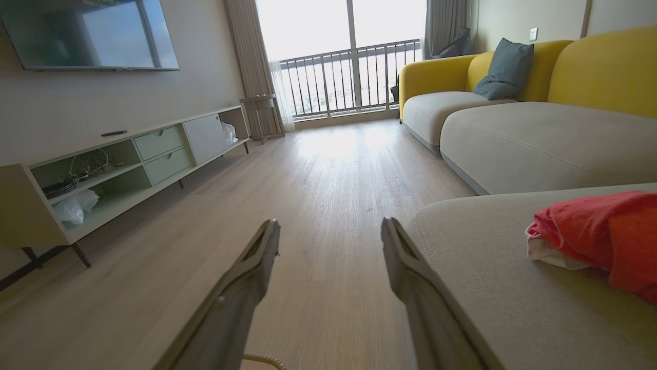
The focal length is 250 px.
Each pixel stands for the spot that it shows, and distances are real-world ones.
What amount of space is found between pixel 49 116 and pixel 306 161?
1514 millimetres

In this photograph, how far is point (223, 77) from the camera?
9.233 ft

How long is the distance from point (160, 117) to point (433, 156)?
2023 millimetres

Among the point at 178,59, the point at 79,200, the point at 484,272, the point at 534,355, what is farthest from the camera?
the point at 178,59

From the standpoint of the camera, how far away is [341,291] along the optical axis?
0.78 m

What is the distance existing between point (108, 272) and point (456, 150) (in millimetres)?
1686

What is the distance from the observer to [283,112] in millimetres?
3268

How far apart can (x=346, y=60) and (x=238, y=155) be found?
191.3 centimetres

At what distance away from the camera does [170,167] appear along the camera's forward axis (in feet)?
5.09

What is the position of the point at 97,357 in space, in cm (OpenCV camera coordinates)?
(-65.4, 49.0, 68.6)

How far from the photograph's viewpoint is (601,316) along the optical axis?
0.23 meters

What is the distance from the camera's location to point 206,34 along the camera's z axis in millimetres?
2606

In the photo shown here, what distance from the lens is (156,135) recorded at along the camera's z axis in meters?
1.46

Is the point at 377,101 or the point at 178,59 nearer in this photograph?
the point at 178,59

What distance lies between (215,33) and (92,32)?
158.8 cm

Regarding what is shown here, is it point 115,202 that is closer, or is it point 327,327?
point 327,327

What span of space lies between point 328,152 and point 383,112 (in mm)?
1432

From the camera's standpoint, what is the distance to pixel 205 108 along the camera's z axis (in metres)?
2.46

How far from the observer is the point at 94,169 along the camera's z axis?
1.23 m

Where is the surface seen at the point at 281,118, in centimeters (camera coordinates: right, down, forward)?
(-59.0, -83.2, 320.3)

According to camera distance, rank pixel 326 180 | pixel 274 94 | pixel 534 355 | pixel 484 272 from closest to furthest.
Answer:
pixel 534 355, pixel 484 272, pixel 326 180, pixel 274 94

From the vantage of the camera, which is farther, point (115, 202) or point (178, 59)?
point (178, 59)

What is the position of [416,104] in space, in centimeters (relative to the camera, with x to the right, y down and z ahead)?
(72.0, -65.1, 206.6)
